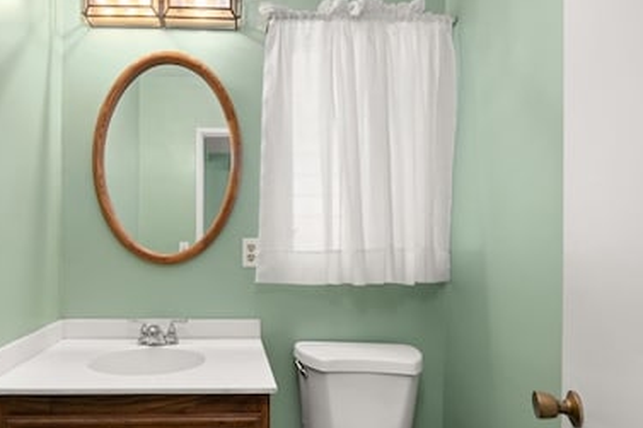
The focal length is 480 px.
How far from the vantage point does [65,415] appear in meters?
1.16

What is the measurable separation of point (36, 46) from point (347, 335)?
1.56 metres

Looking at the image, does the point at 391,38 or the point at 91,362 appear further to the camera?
the point at 391,38

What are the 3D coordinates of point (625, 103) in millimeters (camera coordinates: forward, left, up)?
(775, -412, 151)

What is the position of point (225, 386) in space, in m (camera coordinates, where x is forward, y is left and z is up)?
(1.26, 0.27, -0.48)

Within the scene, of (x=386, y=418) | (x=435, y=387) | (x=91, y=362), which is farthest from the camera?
(x=435, y=387)

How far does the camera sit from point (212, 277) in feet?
6.13

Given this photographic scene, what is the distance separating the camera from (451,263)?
198 cm

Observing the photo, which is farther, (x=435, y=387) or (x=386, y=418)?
(x=435, y=387)

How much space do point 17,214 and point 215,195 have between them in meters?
0.75

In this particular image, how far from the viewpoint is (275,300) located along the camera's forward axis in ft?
6.28

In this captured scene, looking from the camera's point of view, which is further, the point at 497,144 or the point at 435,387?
the point at 435,387

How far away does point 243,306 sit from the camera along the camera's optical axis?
6.18 ft

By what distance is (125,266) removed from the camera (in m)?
1.80

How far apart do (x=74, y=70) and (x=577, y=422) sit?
6.31 feet

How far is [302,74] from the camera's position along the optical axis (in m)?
1.88

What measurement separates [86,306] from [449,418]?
1.51 m

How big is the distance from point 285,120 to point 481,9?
2.48 ft

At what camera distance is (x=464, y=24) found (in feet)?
6.49

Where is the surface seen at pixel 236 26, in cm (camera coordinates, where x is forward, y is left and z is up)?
(192, 35, 74)

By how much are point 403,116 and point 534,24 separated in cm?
52

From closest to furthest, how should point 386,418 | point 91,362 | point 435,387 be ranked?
point 91,362, point 386,418, point 435,387

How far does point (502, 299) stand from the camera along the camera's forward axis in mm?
1626
